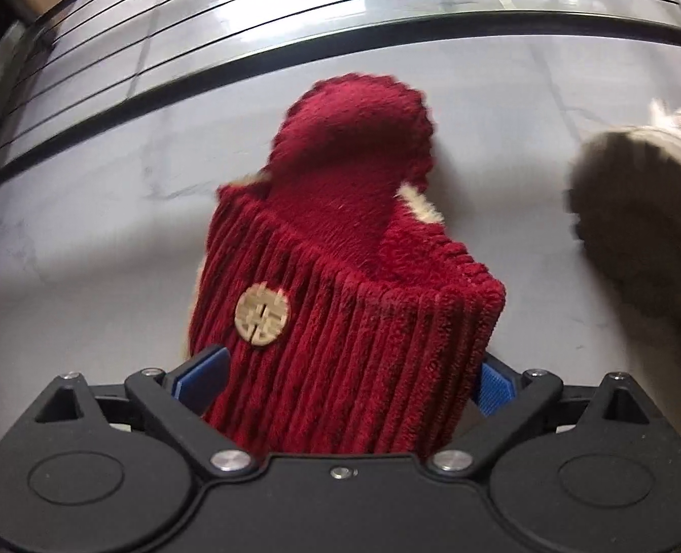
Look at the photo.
Compared with the spot at pixel (443, 11), is the dark red corduroy slipper at pixel (342, 259) farther from the camera?
No
What's the depth to the cream shoe at pixel (646, 234)?
13.4 cm
Where along the depth axis is the spot at pixel (153, 508), counting from the camera?
4.2 cm
What's the distance to the spot at pixel (661, 347) from the camera position?
14.7 cm
Which is nearer in depth, the spot at pixel (87, 79) or the spot at pixel (560, 113)?
The spot at pixel (560, 113)
